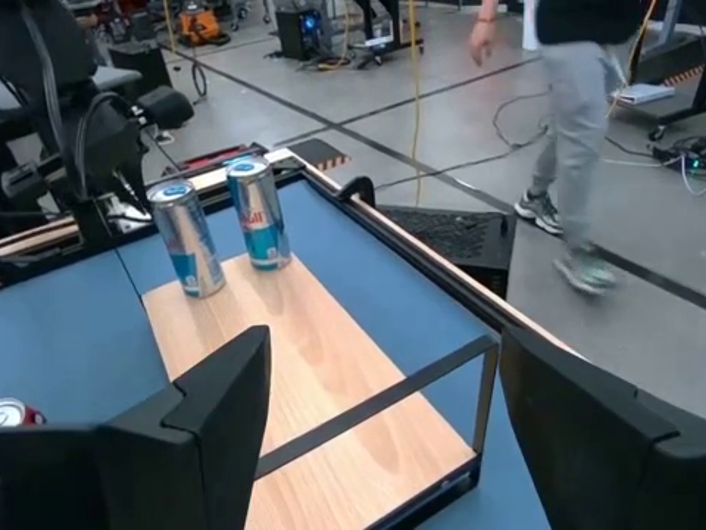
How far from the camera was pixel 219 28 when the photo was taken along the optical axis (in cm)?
615.6

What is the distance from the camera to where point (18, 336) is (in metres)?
0.628

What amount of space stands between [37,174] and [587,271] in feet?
6.092

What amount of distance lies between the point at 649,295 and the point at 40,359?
1924mm

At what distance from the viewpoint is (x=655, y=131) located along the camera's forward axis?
110.99 inches

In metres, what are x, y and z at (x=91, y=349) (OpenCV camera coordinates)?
(-0.328, 0.106, 0.595)

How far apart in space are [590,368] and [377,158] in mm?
3057

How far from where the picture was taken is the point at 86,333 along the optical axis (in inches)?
24.40

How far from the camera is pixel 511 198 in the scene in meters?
2.501

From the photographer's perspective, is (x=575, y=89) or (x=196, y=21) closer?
(x=575, y=89)

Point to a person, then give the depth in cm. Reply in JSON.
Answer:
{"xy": [581, 133], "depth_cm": 161.1}

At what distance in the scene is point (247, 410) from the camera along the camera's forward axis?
0.270 ft

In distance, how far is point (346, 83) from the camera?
445.1 cm

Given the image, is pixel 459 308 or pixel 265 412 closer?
pixel 265 412

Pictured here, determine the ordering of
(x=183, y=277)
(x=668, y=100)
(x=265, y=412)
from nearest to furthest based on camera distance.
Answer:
(x=265, y=412), (x=183, y=277), (x=668, y=100)

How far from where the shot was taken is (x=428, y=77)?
4294 millimetres

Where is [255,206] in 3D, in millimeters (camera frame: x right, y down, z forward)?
(-114, -68, 559)

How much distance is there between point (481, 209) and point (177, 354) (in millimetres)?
2147
